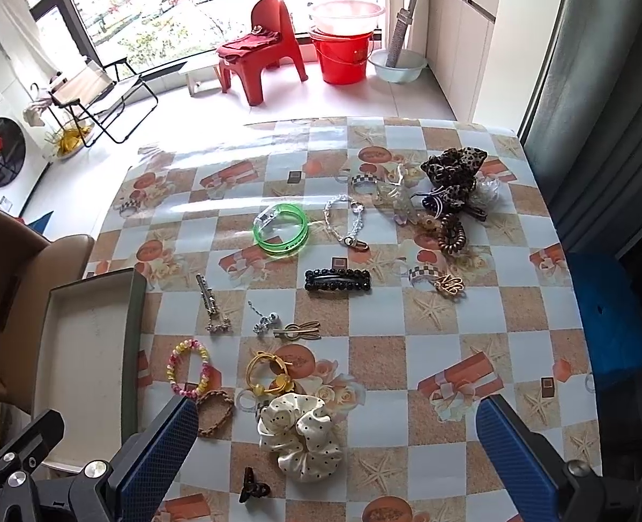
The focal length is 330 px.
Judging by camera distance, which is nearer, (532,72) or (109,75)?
(532,72)

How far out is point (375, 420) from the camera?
0.324 metres

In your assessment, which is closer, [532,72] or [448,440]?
[448,440]

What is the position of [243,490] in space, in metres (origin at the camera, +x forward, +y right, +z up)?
(0.284, -0.087, -0.241)

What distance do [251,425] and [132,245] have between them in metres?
0.363

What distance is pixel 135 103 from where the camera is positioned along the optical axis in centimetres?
197.8

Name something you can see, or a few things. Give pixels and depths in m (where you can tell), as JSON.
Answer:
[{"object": "dotted scrunchie", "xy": [301, 438], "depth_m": 0.306}, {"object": "thin silver chain", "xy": [345, 229]}, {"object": "black beaded hair clip", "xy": [338, 279], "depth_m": 0.410}, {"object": "yellow hair ties", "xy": [267, 368]}, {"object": "silver clip", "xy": [211, 303], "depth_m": 0.415}]

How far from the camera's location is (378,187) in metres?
0.484

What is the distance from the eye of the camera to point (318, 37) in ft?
4.687

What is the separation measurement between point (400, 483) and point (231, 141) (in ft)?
1.976

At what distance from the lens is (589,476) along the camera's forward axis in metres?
0.046

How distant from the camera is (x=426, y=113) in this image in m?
1.486

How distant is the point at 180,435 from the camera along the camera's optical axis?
90mm

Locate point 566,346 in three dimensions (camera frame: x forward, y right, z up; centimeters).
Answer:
(33.2, 32.0, -10.1)

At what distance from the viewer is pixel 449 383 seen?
1.095 feet

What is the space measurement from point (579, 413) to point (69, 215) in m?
2.168

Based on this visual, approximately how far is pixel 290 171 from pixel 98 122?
1779 millimetres

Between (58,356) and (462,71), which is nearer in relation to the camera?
(58,356)
